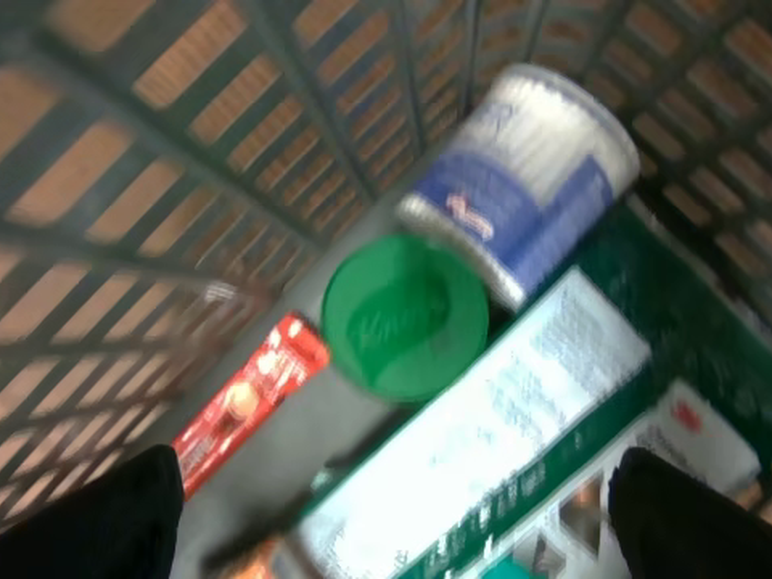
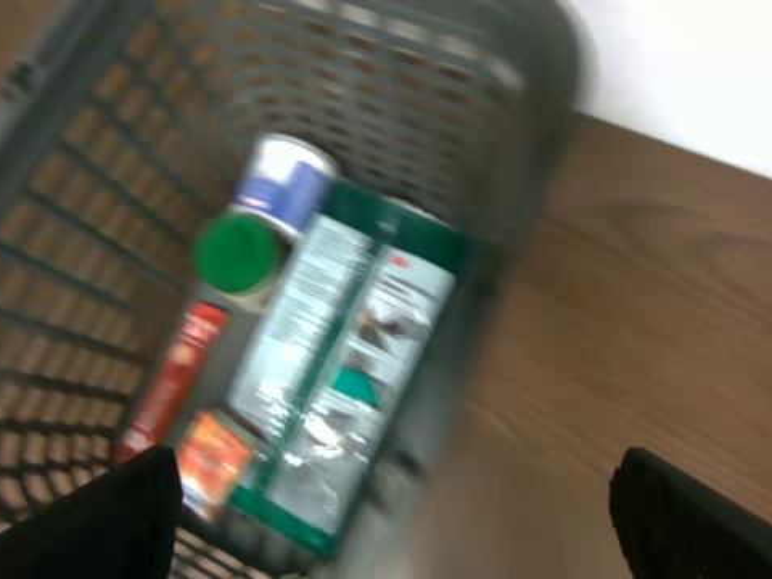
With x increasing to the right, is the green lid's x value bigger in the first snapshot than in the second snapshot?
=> yes
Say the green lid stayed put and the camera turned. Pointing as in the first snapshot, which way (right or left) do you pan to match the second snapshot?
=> right
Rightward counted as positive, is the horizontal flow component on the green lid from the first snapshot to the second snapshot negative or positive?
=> negative
